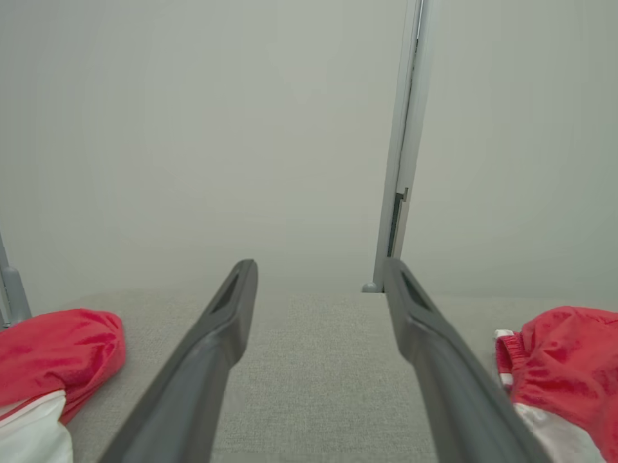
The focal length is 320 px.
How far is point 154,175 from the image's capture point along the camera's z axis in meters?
0.77

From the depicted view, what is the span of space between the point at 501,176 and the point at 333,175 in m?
0.40

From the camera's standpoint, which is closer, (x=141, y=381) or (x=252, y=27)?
(x=141, y=381)

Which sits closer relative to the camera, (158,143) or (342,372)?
(342,372)

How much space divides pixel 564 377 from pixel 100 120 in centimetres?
91.2

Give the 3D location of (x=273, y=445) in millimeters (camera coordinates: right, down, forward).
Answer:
(-28, 171, 243)

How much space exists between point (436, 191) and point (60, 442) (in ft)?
2.51

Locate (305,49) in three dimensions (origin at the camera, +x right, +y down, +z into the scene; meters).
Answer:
(-0.006, -0.390, 0.687)

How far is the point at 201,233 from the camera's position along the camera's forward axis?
806 millimetres

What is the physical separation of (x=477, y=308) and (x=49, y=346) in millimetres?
531

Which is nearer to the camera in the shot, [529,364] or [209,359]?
[209,359]

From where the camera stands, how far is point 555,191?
0.73 meters

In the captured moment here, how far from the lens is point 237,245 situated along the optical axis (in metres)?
0.81

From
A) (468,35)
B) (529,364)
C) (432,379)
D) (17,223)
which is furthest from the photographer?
(17,223)

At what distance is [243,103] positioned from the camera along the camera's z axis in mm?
720

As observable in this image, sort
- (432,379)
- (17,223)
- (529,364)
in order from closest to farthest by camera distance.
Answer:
(432,379)
(529,364)
(17,223)

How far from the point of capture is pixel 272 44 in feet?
2.25

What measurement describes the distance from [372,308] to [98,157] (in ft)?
2.33

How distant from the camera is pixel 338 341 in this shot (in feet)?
1.22

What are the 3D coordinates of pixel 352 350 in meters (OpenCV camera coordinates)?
(0.051, 0.138, 0.357)

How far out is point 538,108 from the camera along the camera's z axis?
68.5 cm

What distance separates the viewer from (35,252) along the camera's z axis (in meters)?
0.82

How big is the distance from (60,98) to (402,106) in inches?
29.91
